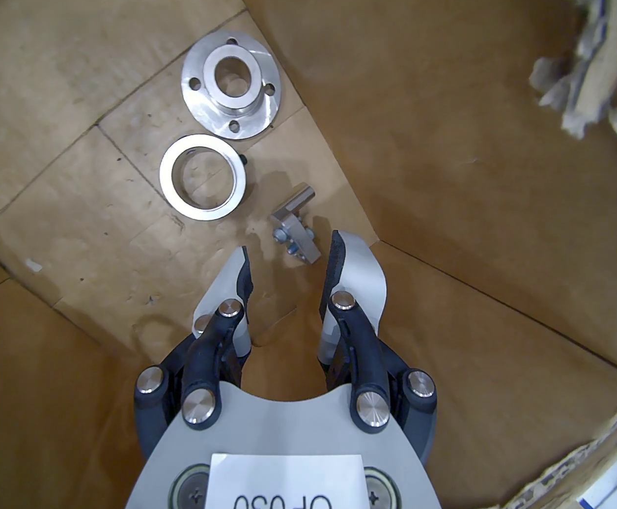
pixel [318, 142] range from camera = 47 cm
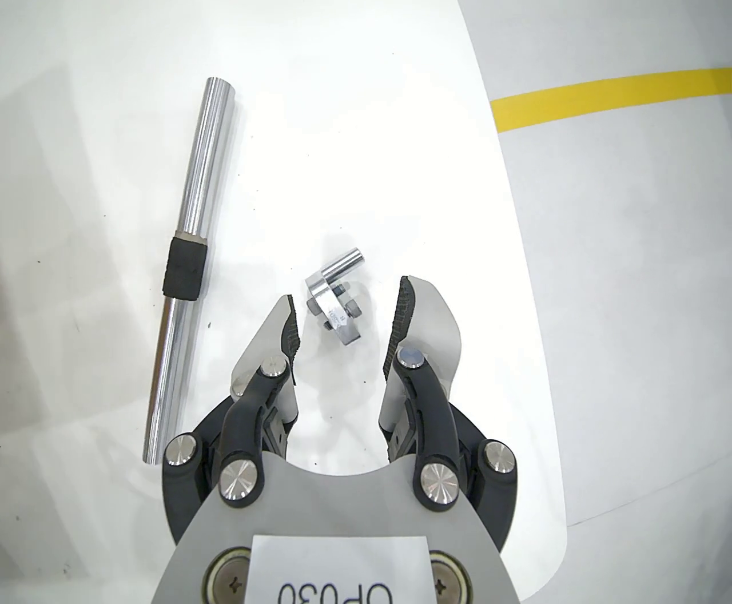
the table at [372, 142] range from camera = 16 cm
